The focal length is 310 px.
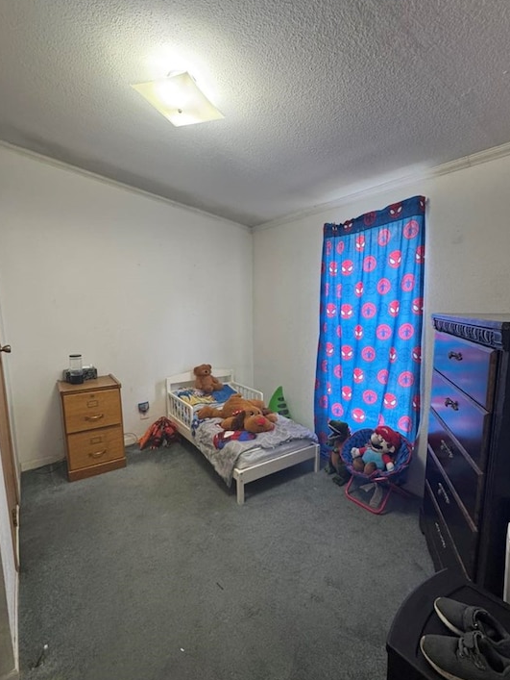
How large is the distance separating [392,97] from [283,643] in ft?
8.39

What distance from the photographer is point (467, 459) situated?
4.17 ft

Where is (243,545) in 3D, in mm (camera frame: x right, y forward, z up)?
(-64, 1829, -1235)

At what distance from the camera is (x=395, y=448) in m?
2.21

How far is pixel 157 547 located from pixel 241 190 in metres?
2.80

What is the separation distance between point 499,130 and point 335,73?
1.02 meters

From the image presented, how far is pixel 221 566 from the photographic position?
5.55 feet

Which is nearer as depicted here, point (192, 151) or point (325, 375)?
point (192, 151)

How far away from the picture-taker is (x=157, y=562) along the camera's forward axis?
173 centimetres

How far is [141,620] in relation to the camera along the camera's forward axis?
1.40 meters

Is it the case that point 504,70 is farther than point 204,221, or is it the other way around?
point 204,221

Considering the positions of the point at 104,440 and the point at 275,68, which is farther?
the point at 104,440

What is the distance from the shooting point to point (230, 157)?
230 centimetres

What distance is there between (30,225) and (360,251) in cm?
272

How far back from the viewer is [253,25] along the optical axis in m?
1.26

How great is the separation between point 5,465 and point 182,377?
187 cm

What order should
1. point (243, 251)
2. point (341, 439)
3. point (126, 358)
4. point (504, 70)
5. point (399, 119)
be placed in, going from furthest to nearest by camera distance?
point (243, 251) > point (126, 358) > point (341, 439) > point (399, 119) > point (504, 70)

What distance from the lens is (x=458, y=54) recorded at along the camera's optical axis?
125cm

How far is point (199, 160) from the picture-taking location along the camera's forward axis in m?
2.39

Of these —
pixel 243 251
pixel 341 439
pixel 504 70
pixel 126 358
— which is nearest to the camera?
pixel 504 70

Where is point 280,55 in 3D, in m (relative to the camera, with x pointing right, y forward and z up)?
(0.12, 1.38, 1.23)

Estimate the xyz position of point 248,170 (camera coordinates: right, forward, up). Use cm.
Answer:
(-4, 247, 131)

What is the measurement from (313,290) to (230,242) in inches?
50.6
